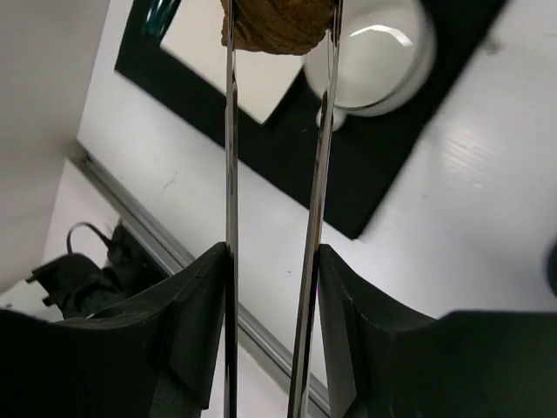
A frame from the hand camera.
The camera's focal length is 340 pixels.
- What is the Euclidean distance between the spot at (284, 49) and the spot at (431, 262)?
(1) 2.6 in
(2) 9.1 in
(3) 4.9 in
- 2
- How far does the spot at (284, 49) lie from the point of view of this shot?
(1) 26.4 in
(2) 15.2 in
(3) 8.8 in
- 3
- What's the depth to the spot at (291, 333)?
(1) 28.7 in
(2) 9.3 in
(3) 16.4 in
- 3
- am i right that the spot at (191, 226) is further from camera than the spot at (18, 384)
(1) Yes
(2) No
- 1
- Depth estimate for the spot at (246, 310), please.
(1) 17.9 in
(2) 35.9 in
- 1
